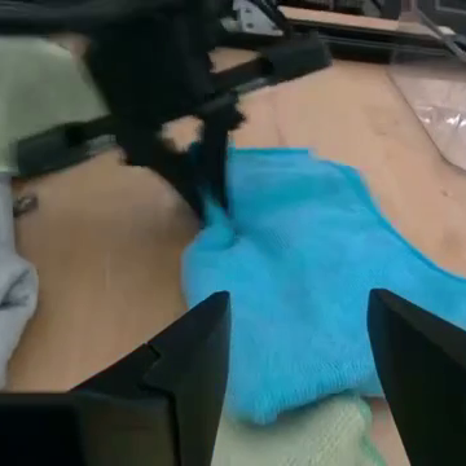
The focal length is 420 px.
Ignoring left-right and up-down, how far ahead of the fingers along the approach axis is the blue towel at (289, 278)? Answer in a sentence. Depth-wise, along the approach, the blue towel at (289, 278) lies in front of the fingers by 12.0 cm.
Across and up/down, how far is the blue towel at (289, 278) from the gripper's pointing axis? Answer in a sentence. In the tool frame, pointing the fingers straight at the blue towel at (289, 278) calls for a shift of 0.7 cm right and 5.2 cm down.
